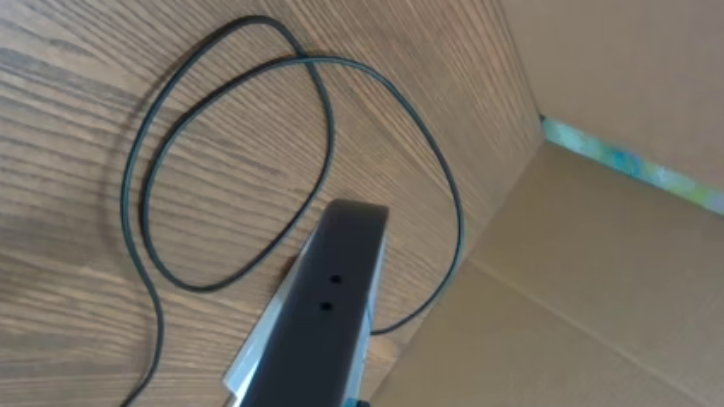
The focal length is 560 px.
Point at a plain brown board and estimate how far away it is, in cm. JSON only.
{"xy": [700, 294], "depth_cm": 69.0}
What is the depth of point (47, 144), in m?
0.302
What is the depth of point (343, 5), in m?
0.402
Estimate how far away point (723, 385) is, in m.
0.659
